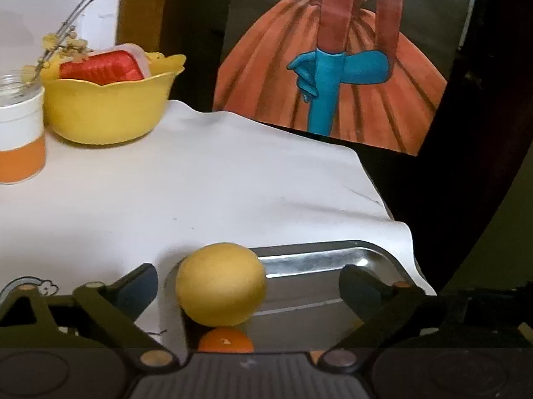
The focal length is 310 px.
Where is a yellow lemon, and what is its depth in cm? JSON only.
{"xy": [220, 282], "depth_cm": 18.0}
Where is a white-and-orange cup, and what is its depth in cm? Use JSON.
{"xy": [9, 113], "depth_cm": 23.3}
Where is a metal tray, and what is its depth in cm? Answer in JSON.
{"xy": [303, 313], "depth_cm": 22.4}
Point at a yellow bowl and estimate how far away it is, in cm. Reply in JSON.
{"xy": [89, 113], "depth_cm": 31.5}
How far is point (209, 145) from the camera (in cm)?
43.1
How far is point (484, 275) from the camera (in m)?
0.636
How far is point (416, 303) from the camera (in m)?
0.085
